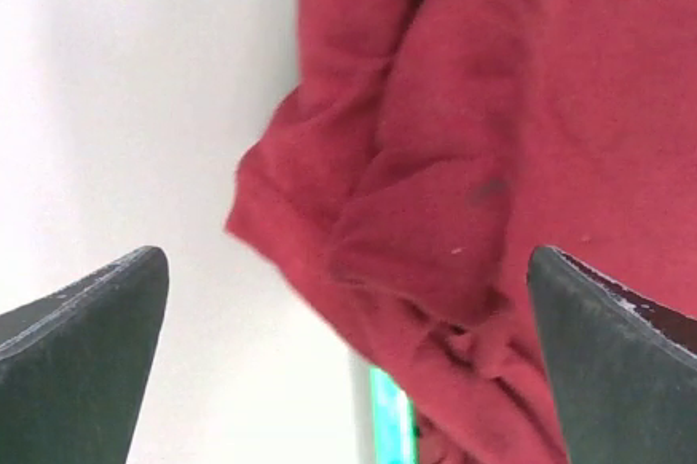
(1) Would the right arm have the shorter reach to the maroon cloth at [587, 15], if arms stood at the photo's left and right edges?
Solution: yes
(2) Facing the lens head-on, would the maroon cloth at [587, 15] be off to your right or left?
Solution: left
